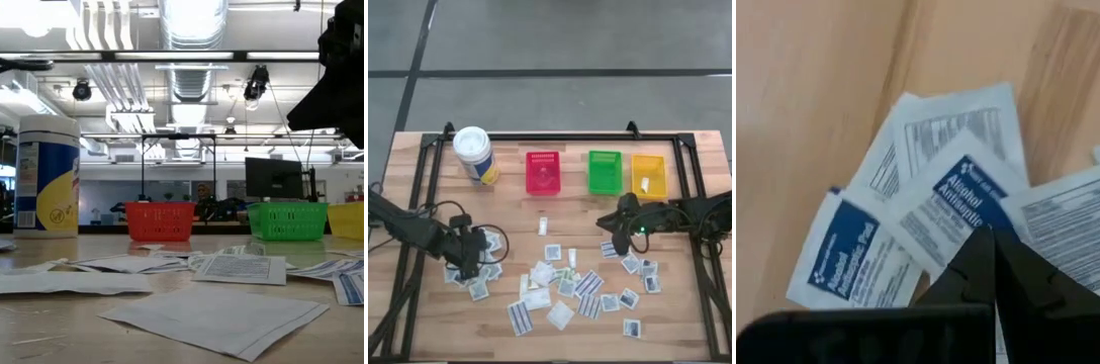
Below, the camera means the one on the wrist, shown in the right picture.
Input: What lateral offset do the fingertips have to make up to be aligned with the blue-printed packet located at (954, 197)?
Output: 1.4 centimetres left
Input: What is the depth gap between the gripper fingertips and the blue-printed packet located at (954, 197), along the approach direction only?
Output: 1.2 centimetres
